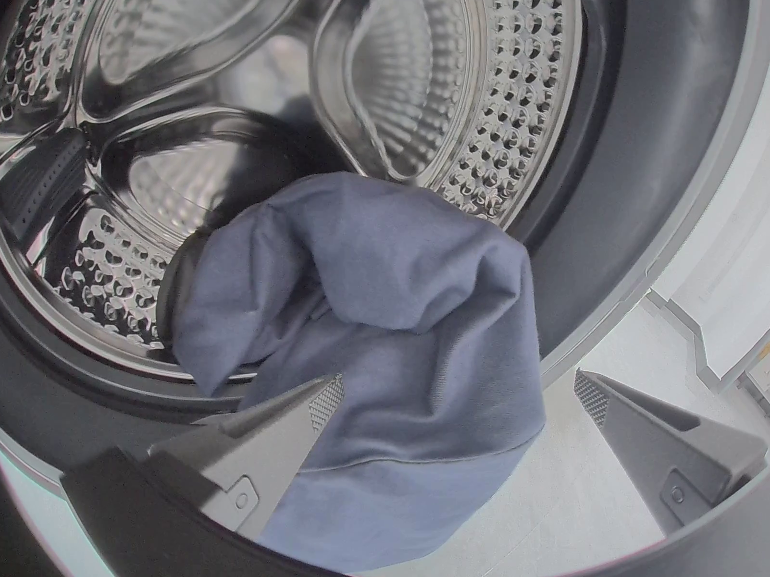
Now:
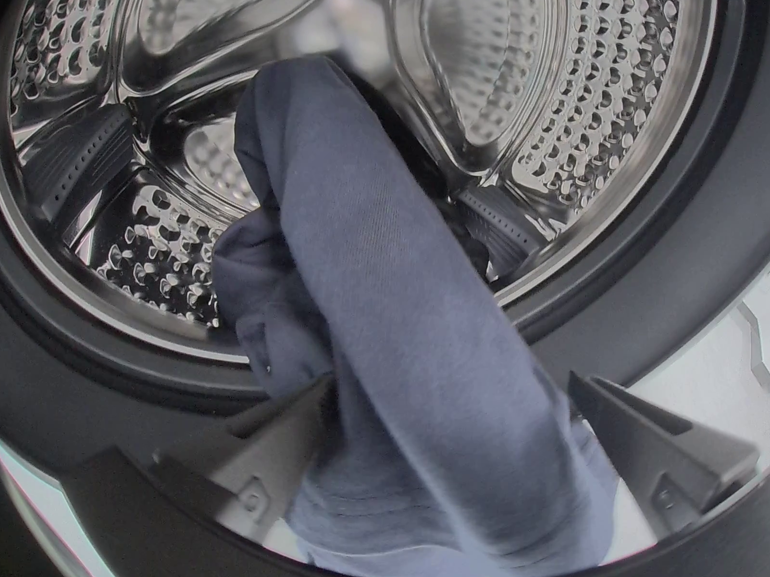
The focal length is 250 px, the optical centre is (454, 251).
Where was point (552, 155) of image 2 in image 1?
[468, 189]
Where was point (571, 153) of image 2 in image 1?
[484, 188]
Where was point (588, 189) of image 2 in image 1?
[498, 221]
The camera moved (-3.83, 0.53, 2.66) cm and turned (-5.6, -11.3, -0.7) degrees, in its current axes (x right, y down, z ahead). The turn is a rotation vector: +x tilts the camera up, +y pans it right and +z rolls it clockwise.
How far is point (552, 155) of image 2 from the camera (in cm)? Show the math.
Match in image 1: (468, 189)
Lens distortion: too large to triangulate
Depth by eye ≈ 28.9 cm
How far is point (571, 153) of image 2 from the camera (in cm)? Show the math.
Match in image 1: (484, 188)
Lens distortion: too large to triangulate
Depth by eye ≈ 26.8 cm
